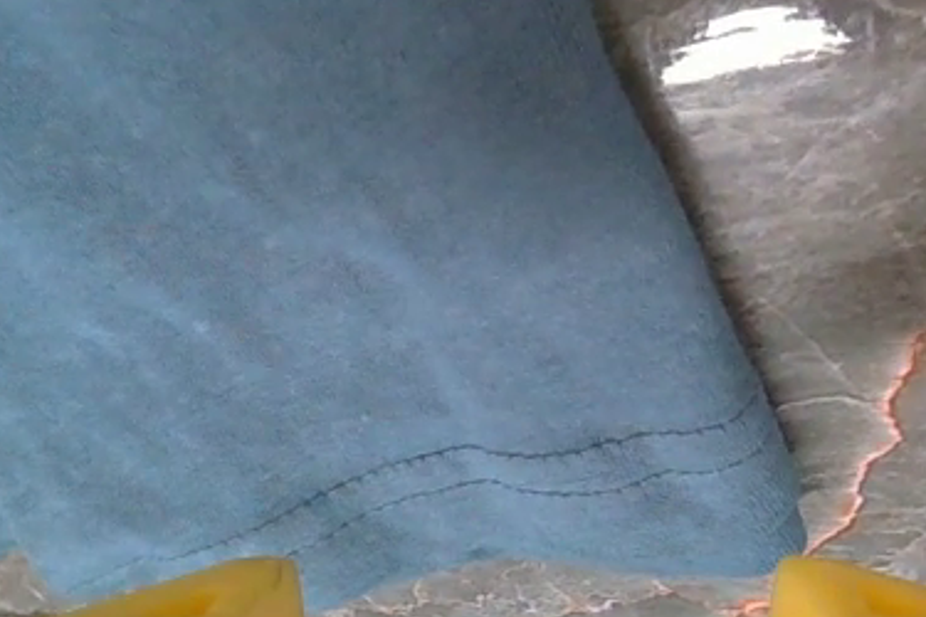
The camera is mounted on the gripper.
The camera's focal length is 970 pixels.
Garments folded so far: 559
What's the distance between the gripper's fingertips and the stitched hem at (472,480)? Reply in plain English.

From the fingertips, the distance to the stitched hem at (472,480) comes to 38 millimeters.

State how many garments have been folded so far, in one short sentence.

So far, 559 garments have been folded.

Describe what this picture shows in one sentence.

A piece of blue fabric with a double-stitched hem lies on a shiny grey-brown marbled surface, with two yellow gripper fingertips at the bottom edge.

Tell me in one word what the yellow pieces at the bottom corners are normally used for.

Gripping

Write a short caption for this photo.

Blue fabric on a marbled surface

